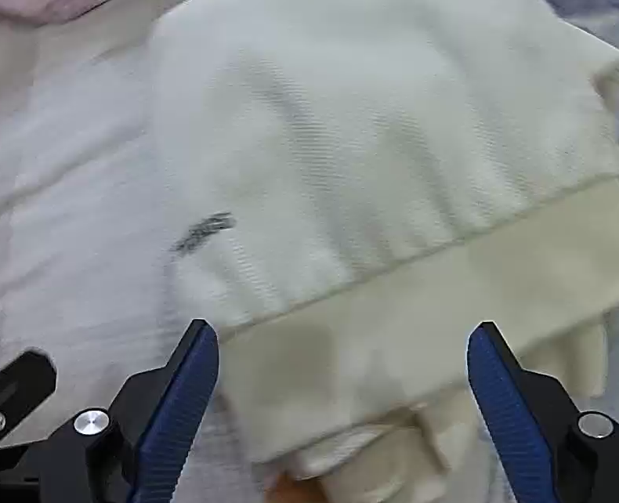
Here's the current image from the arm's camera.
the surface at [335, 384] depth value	8.7 in
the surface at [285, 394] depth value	8.8 in
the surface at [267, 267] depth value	9.1 in
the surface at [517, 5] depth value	9.3 in
